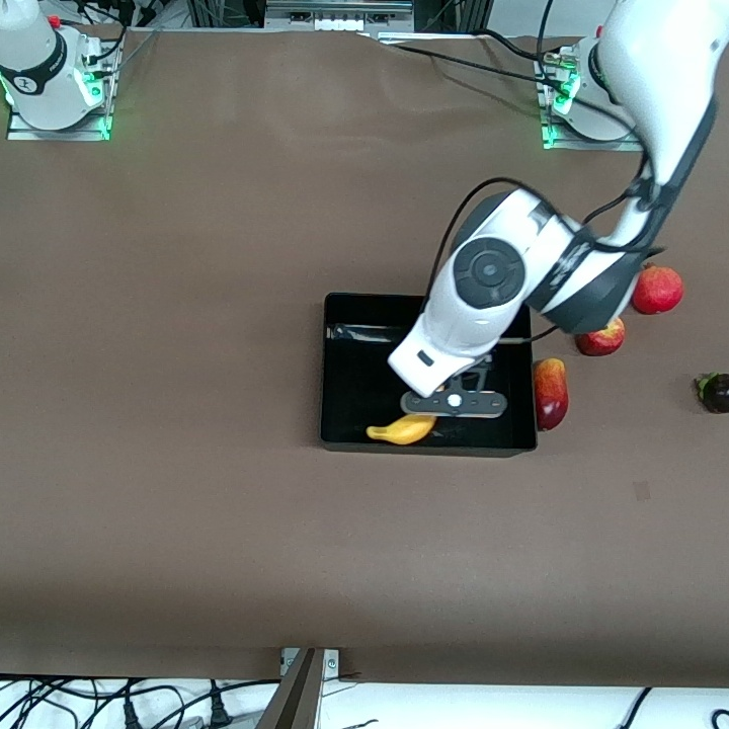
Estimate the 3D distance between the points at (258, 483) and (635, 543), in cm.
59.1
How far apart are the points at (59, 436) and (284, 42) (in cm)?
87.3
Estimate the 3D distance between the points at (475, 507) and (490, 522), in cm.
3.2
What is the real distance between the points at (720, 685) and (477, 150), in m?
0.96
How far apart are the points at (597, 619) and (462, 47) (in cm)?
107.8
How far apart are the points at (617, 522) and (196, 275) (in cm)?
80.3
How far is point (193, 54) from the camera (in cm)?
131.8
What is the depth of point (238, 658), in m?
0.96
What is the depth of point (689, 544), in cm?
101.8
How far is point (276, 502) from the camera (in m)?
1.04
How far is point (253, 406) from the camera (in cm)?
109.0
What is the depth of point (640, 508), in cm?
103.3
